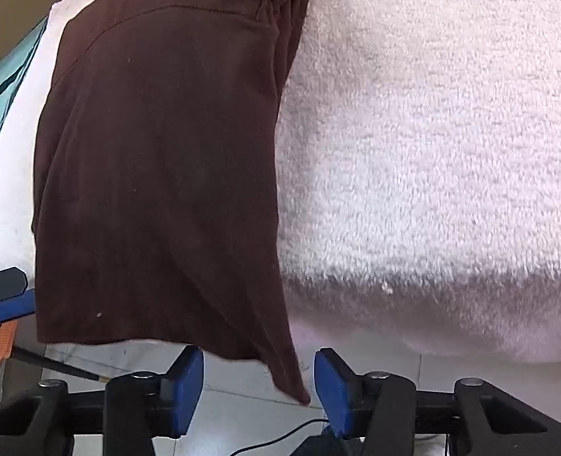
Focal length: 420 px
The distance from the surface at (135,238) to the surface at (476,440) is 16.2 cm.
The picture puts the surface at (135,238) at a depth of 18.5 cm.
The scene depth at the surface at (158,290) is 17.9 cm.
Measured point to point, the surface at (250,30) and the surface at (158,290) are 12.5 cm apart.
In this photo, of the surface at (476,440) and the surface at (218,140), the one closer to the camera is the surface at (476,440).
Of the two, the surface at (97,339) and the surface at (217,244), the one nearest the camera is the surface at (217,244).
The distance from the camera to the surface at (250,30) is 17.8 cm.
The direct distance between the surface at (217,244) and the surface at (97,339) works out to 9.4 cm.
